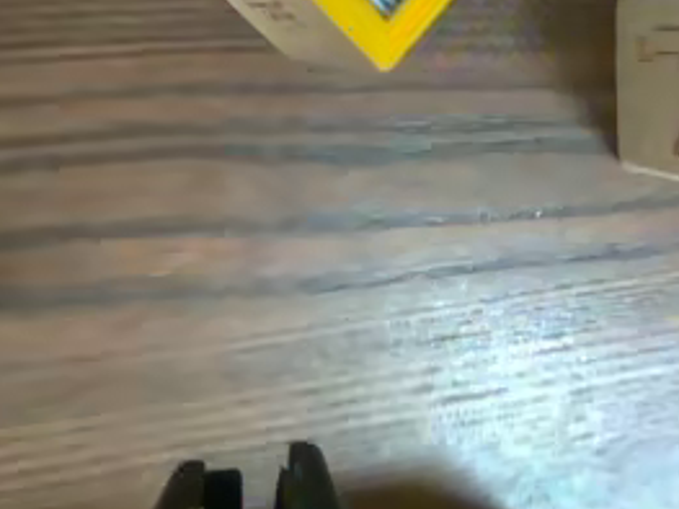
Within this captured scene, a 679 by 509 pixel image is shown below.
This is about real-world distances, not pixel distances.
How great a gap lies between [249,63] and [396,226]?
0.04 m

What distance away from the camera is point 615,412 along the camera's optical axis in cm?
16.9

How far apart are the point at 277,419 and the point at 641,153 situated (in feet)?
0.25

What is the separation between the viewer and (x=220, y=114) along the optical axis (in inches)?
4.83

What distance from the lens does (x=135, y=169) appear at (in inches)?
4.70

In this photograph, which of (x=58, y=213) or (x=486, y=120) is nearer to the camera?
(x=58, y=213)

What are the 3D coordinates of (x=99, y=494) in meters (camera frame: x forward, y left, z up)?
(0.130, 0.038, -0.038)

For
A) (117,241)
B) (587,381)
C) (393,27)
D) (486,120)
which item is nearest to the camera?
(393,27)

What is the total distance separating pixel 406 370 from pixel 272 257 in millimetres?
33

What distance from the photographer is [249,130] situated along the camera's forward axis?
0.12 metres

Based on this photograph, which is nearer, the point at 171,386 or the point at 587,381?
the point at 171,386

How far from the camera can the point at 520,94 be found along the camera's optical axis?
0.14 m

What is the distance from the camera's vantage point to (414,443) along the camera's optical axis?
5.99 inches

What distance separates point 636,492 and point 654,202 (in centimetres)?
5.9

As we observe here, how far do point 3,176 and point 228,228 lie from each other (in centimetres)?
3.4

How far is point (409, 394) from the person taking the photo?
0.15 m

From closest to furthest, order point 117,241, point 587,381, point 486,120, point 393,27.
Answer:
point 393,27 → point 117,241 → point 486,120 → point 587,381

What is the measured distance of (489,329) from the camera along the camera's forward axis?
0.501ft

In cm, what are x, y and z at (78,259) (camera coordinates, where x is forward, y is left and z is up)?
(11.9, 3.8, -0.1)

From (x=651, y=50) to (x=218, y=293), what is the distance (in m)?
0.08

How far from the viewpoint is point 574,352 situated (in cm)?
16.2

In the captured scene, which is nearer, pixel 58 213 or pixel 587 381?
pixel 58 213

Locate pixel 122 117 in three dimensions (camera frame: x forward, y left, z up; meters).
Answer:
(0.117, 0.031, 0.020)
